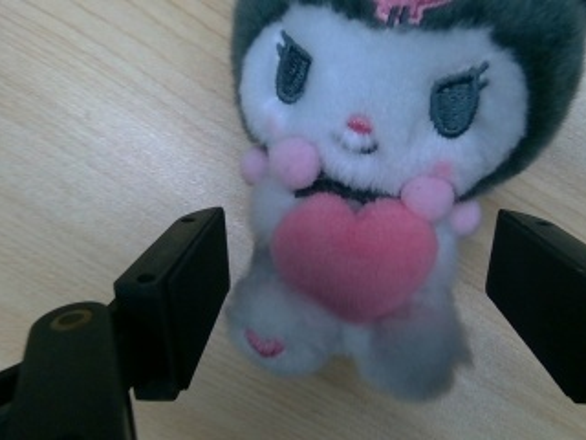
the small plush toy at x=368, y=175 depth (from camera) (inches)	3.0
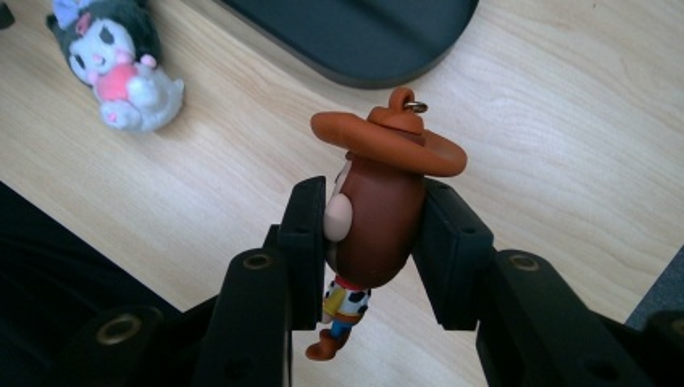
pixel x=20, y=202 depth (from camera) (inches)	14.3
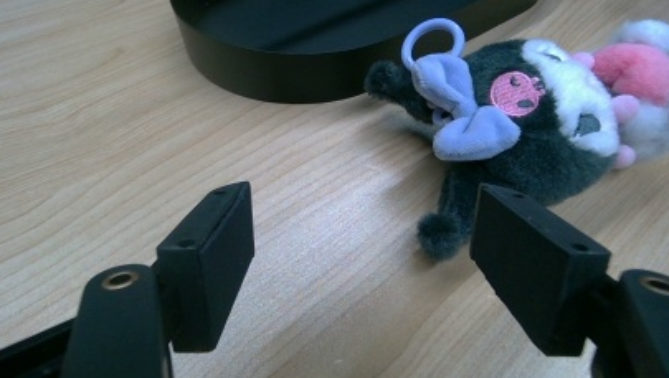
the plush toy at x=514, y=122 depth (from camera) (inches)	5.1
